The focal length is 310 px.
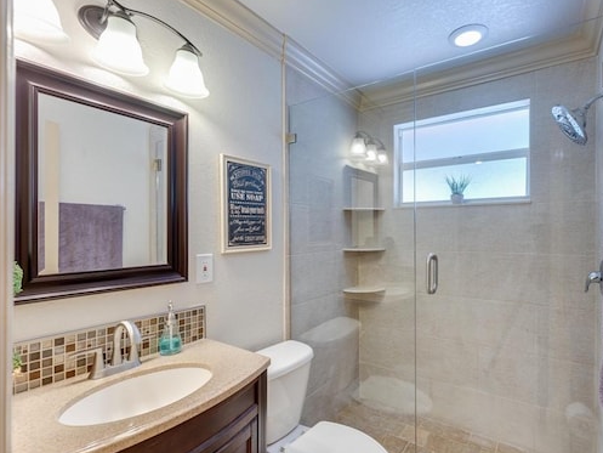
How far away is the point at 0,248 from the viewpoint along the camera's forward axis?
403mm

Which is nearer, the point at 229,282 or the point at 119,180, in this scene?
the point at 119,180

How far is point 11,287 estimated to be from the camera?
1.37 feet

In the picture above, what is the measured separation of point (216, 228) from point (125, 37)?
807 millimetres

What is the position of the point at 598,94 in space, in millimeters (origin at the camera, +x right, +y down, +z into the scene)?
(1590, -706, 1457)

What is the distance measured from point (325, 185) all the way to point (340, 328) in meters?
1.05

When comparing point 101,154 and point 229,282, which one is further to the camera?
point 229,282

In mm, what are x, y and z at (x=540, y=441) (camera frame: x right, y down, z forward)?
(1457, 1305, 1683)

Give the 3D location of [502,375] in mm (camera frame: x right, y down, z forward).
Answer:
(1316, 970, 1834)

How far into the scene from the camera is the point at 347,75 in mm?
2231

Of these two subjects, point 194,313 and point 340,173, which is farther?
point 340,173

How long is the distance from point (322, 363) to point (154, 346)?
3.76ft

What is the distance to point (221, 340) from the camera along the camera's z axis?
155 centimetres

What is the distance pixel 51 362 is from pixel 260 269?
913 mm

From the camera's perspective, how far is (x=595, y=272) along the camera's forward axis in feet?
4.75

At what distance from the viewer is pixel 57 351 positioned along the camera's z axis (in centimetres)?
109

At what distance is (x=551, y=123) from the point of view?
1.66 meters

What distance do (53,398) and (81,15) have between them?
125cm

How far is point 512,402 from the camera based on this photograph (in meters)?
1.80

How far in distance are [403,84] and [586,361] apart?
2.04m

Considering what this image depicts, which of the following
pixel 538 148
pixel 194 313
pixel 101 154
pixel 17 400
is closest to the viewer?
pixel 17 400

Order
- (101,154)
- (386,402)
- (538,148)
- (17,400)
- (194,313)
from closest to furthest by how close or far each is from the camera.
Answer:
(17,400) < (101,154) < (194,313) < (538,148) < (386,402)

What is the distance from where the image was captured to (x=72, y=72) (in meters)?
1.15
